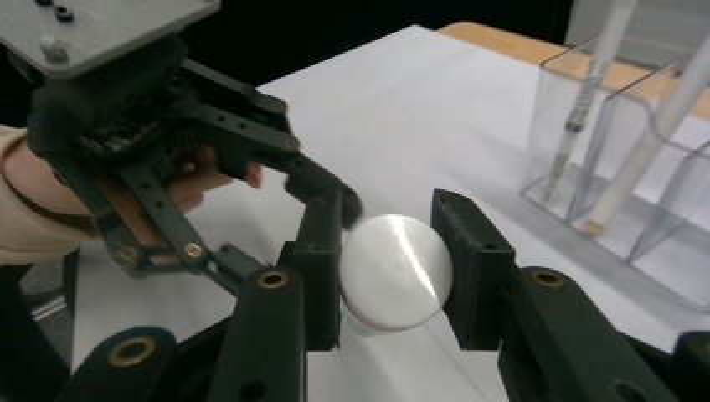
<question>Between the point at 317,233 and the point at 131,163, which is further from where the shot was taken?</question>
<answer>the point at 131,163</answer>
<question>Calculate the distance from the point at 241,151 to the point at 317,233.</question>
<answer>108 millimetres</answer>
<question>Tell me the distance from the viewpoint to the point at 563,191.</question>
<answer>236 millimetres</answer>
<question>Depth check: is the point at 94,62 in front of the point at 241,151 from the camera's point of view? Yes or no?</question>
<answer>yes</answer>
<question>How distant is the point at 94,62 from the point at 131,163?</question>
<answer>42 millimetres</answer>
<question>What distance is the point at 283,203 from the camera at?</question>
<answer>313 millimetres</answer>
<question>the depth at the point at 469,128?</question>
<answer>347 millimetres</answer>
